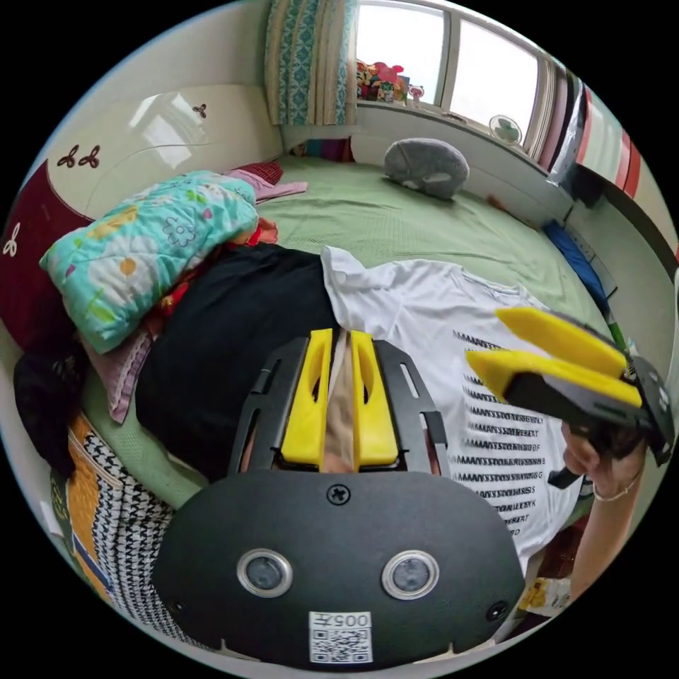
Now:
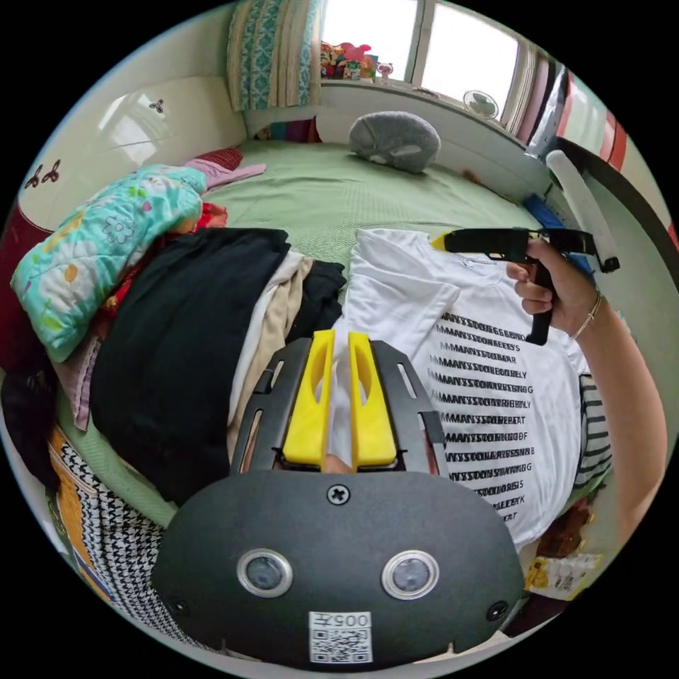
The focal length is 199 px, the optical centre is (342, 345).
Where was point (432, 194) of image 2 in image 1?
[460, 221]
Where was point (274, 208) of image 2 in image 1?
[322, 229]
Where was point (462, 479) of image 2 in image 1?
[486, 480]
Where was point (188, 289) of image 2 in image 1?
[268, 303]
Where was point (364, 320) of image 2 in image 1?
[414, 342]
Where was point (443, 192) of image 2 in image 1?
[470, 220]
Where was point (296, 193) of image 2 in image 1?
[340, 216]
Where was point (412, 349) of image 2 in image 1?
[450, 369]
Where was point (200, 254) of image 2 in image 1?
[271, 271]
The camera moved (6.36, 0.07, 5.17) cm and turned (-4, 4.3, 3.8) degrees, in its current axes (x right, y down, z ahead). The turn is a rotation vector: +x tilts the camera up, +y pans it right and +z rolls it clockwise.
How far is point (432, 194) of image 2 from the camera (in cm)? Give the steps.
Same point in image 1: (460, 221)
Lens distortion: too large to triangulate
Depth by eye: about 63.2 cm
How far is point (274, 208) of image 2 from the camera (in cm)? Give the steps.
Same point in image 1: (322, 229)
Lens distortion: too large to triangulate
Depth by eye: about 45.5 cm
